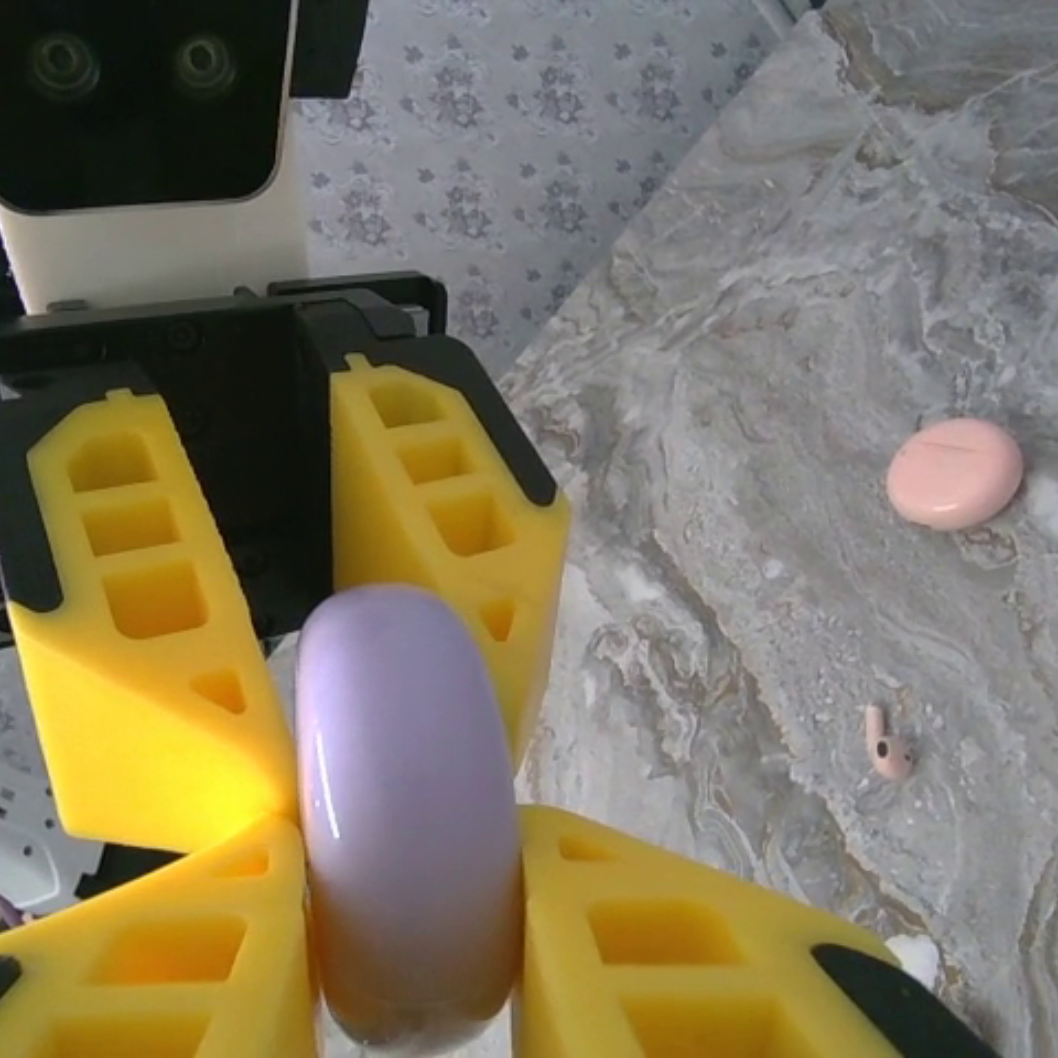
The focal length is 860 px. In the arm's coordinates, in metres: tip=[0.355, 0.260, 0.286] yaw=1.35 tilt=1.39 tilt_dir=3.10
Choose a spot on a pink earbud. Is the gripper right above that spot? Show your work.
Pink earbud: pixel (889, 750)
Where the gripper would land: (413, 855)
Error right in the image ≈ -0.002 m
Error up in the image ≈ 0.139 m
Image right, in the arm's axes = (cos(yaw), sin(yaw)) = (cos(1.35), sin(1.35)) = (0.219, 0.976)
Image up, in the arm's axes = (-sin(yaw), cos(yaw)) = (-0.976, 0.219)
Move = error right * image right + error up * image up = -0.002 * (0.219, 0.976) + 0.139 * (-0.976, 0.219) = (-0.136, 0.028) m
New position = tip + move = (0.355, 0.260) + (-0.136, 0.028) = (0.219, 0.288) m
Length of the move = sqrt((-0.136)^2 + 0.028^2) = 0.139 m
Lined up (within 0.02 m)? 0.139 >= 0.02, so no
